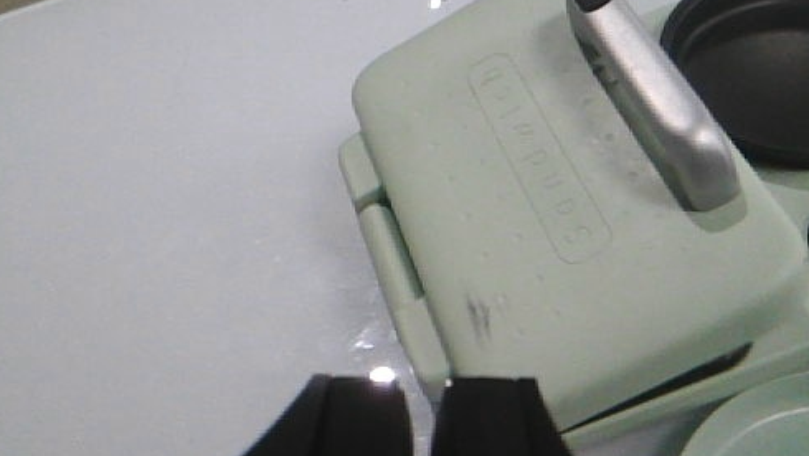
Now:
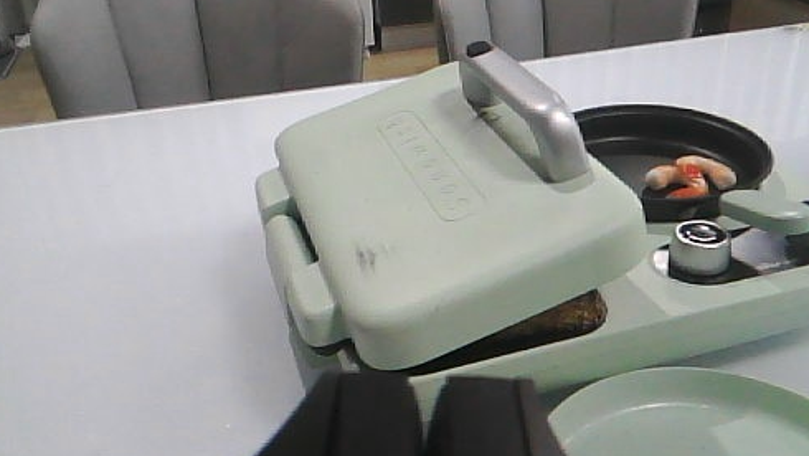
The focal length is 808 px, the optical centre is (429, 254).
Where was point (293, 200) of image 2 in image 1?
[384, 190]
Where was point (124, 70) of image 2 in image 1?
out of view
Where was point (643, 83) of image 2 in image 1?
out of view
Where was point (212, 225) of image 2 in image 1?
[294, 142]
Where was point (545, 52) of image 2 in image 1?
out of view
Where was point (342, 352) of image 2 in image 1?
hidden
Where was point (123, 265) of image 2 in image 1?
[213, 209]
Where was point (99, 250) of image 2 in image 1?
[186, 189]
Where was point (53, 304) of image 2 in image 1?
[156, 271]
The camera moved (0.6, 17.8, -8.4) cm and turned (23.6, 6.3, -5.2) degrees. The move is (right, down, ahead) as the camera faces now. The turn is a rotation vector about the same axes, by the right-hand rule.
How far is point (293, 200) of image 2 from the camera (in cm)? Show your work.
Same point in image 1: (384, 190)
Lens distortion: small
Corrected for the turn = (384, 190) rotated by (-23.6, -6.3, 5.2) degrees = (278, 526)
Shift in y = 526 - 200 = 326 px
Pixels from centre = 526 - 254 = 272 px
Depth = (focal length * move down - pixels from centre * move ahead) / shift = (808 * 17.8 - 272 * (-8.4)) / 326 = (14382.4 - (-2284.8)) / 326 = 16667.2 / 326 = 51.1 cm
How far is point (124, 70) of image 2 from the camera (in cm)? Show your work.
Same point in image 1: out of view, so can't triangulate
Depth by eye ~ 127.2 cm
